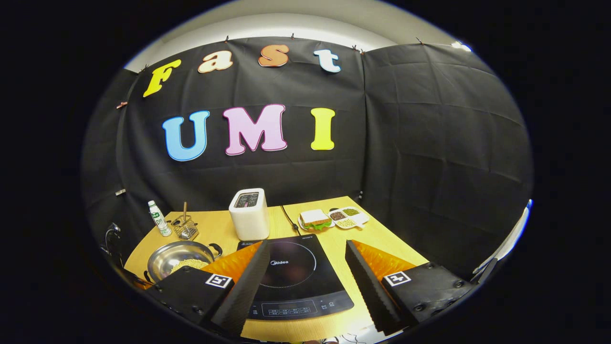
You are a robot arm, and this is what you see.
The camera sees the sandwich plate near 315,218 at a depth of 23.6 inches.
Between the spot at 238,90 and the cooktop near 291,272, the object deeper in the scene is the spot at 238,90.
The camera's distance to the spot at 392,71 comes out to 26.9 inches.
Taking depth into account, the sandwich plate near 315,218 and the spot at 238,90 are 34.4 inches apart.
